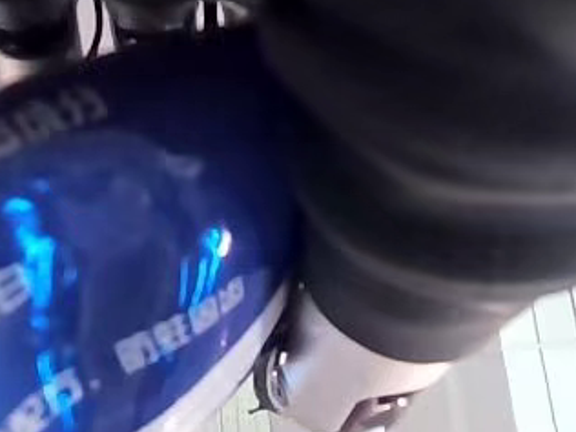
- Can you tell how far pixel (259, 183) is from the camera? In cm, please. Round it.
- about 7 cm
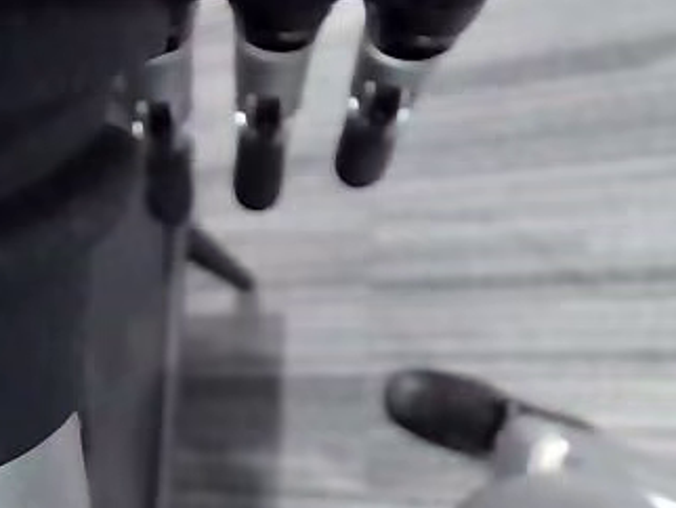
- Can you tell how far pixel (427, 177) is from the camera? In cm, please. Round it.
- about 67 cm
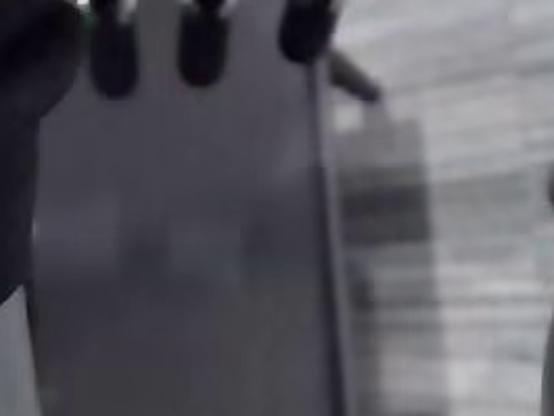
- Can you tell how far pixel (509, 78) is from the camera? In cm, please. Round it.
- about 62 cm
